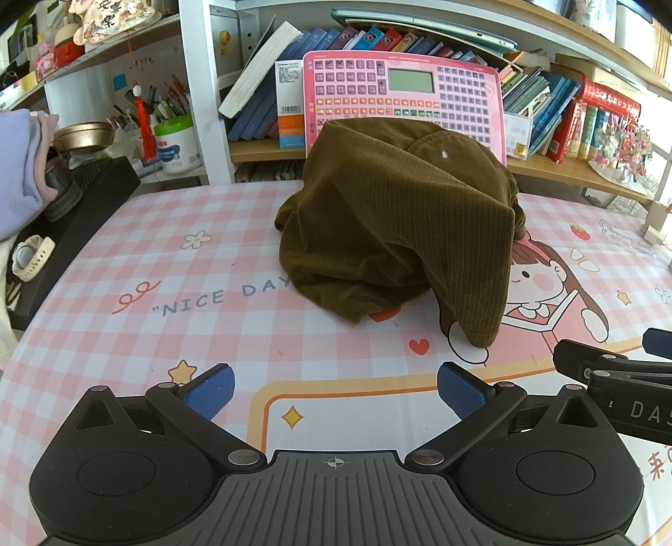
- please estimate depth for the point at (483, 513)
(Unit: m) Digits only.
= 0.041
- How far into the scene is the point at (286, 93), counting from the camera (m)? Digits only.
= 0.391
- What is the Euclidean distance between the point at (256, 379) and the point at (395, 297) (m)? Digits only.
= 0.134
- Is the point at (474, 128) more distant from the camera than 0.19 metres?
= yep
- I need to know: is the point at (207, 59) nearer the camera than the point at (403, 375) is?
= nope
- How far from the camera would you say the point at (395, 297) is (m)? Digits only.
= 0.271
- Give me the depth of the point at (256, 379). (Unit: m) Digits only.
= 0.224
